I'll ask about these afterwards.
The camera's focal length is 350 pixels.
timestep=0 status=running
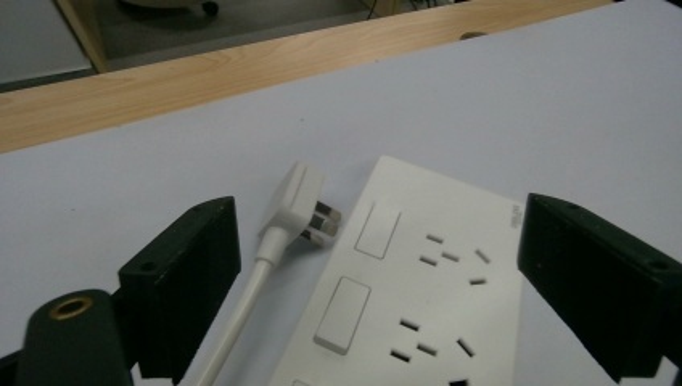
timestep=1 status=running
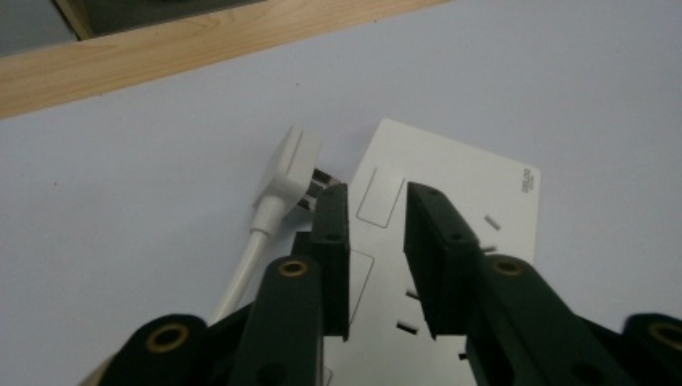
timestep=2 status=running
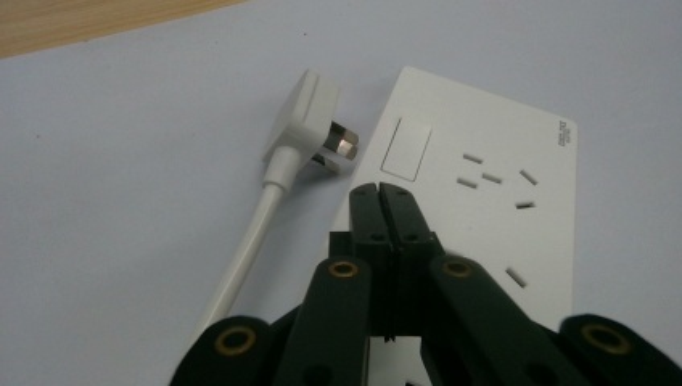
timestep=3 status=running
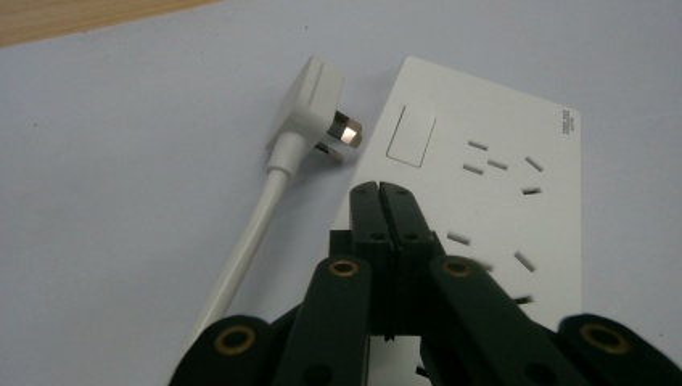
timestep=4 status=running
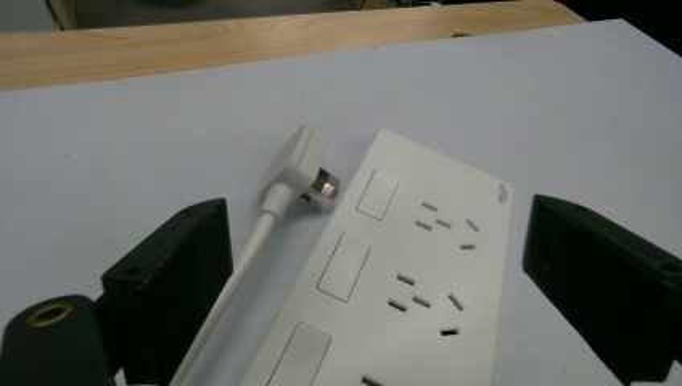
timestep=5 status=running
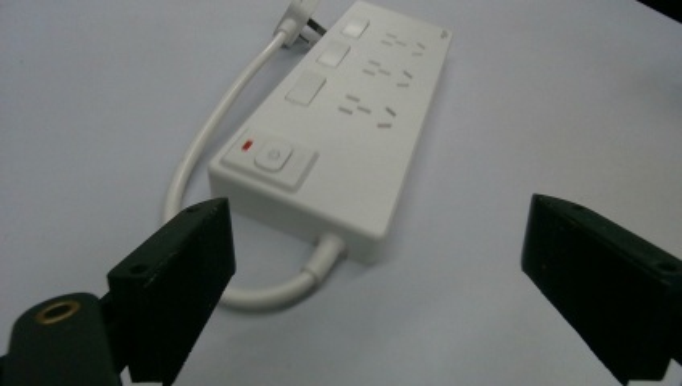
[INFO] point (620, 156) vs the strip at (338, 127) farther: Point (620, 156)
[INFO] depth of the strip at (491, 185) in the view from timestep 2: 0.136 metres
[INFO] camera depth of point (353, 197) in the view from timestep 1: 0.157 metres
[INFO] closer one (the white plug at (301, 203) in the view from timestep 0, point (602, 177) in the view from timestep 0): The white plug at (301, 203) in the view from timestep 0
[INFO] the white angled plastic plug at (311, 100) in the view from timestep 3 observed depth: 0.132 metres
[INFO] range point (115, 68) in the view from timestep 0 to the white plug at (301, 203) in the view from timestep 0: 1.390 metres
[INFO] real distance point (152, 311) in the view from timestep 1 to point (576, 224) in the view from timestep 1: 0.213 metres
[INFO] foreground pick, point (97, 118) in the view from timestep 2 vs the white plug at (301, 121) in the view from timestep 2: The white plug at (301, 121) in the view from timestep 2
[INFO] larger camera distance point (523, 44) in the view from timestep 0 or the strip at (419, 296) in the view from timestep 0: Point (523, 44) in the view from timestep 0
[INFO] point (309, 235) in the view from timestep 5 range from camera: 0.161 metres
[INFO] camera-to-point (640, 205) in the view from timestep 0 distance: 0.223 metres
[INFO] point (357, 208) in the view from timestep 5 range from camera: 0.154 metres
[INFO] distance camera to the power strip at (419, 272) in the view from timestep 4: 0.155 metres
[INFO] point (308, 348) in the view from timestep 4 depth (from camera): 0.127 metres
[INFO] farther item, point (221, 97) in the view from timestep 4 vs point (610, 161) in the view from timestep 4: Point (610, 161) in the view from timestep 4
